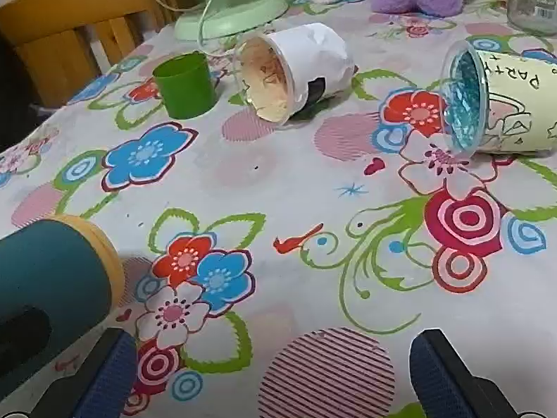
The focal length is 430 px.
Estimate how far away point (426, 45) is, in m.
0.406
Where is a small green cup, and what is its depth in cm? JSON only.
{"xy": [184, 81], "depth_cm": 36.1}
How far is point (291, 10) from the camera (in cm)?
57.5
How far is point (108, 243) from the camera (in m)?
0.204
